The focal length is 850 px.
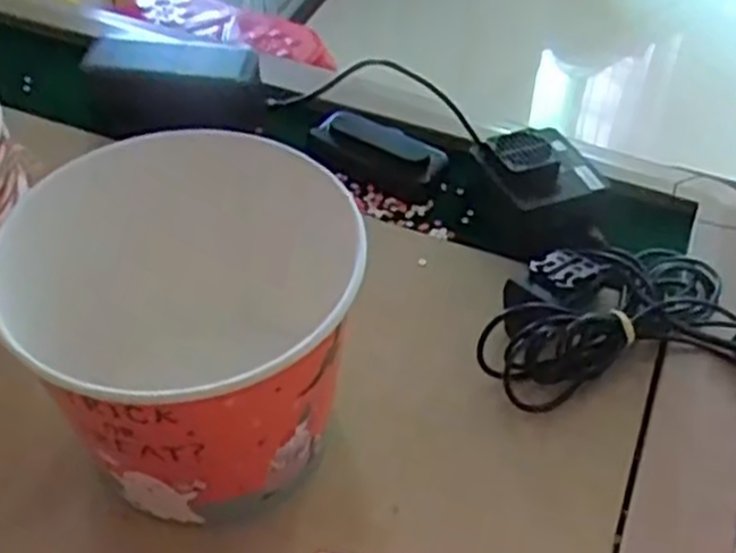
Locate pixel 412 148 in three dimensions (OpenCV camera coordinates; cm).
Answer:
(3.3, -9.6, 63.2)

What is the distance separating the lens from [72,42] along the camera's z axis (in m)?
0.752

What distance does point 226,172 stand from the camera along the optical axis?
42.6 cm

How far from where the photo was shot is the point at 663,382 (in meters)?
0.529

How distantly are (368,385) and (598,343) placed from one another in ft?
0.456

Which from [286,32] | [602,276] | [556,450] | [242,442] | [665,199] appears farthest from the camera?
[286,32]

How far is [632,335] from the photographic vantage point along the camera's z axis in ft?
1.632

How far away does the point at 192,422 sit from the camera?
34.9 cm

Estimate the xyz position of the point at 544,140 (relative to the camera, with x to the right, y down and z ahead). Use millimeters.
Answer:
(121, -93, 578)

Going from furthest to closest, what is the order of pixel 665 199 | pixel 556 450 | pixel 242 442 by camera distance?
1. pixel 665 199
2. pixel 556 450
3. pixel 242 442

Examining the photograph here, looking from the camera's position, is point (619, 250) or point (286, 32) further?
point (286, 32)

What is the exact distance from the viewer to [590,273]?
1.687 feet

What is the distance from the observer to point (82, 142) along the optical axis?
0.659 metres

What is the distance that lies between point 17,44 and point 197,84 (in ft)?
0.741

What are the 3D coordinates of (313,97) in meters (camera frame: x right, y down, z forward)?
(-0.044, -0.145, 0.683)

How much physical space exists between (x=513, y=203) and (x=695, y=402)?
0.171 m

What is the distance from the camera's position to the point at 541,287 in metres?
0.499

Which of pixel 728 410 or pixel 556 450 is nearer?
pixel 556 450

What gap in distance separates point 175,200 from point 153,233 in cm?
2.0

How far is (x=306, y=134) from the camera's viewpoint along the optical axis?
654 mm

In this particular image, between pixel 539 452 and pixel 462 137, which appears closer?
pixel 539 452

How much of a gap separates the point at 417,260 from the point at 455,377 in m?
0.087

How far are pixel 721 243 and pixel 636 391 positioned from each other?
0.166 metres
